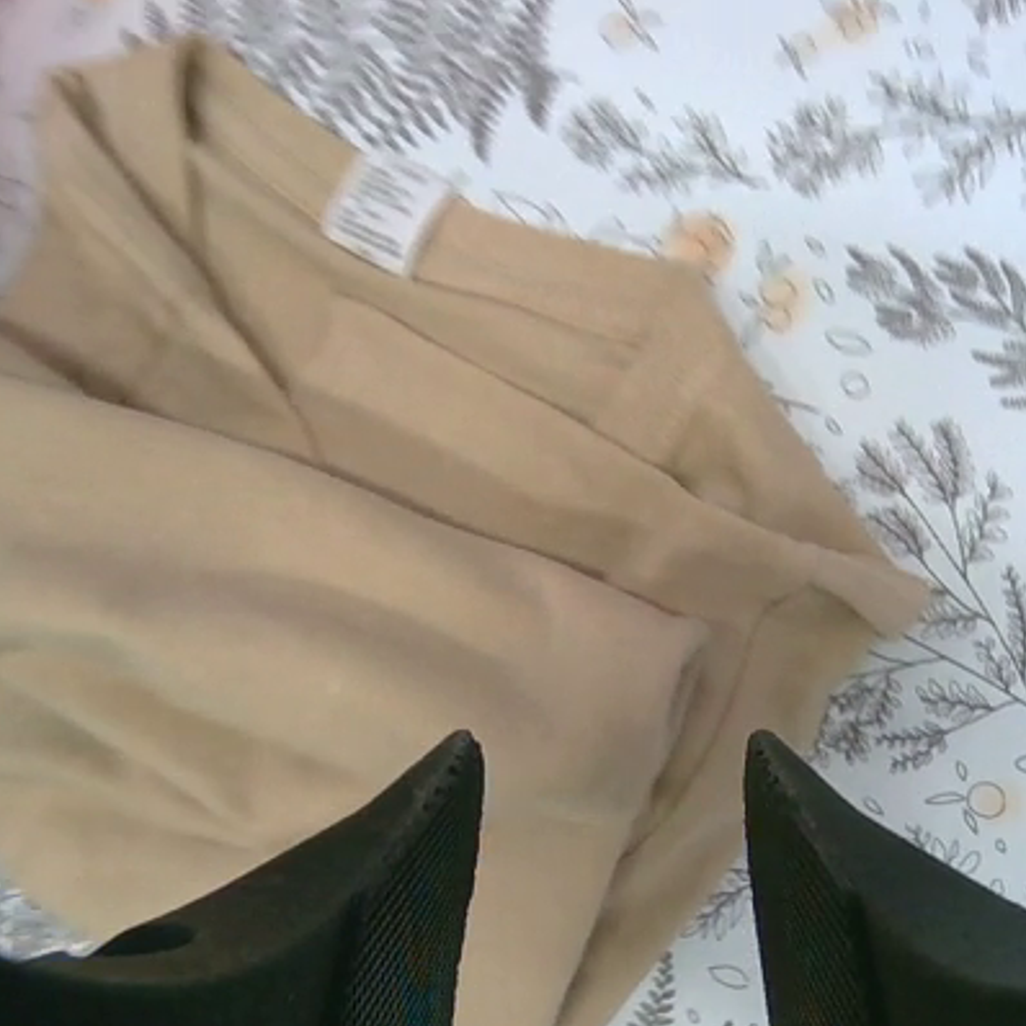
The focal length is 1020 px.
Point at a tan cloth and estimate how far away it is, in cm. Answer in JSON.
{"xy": [145, 591], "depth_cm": 24.4}
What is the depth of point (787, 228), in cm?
26.5
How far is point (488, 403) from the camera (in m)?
0.287
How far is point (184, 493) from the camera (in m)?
0.247
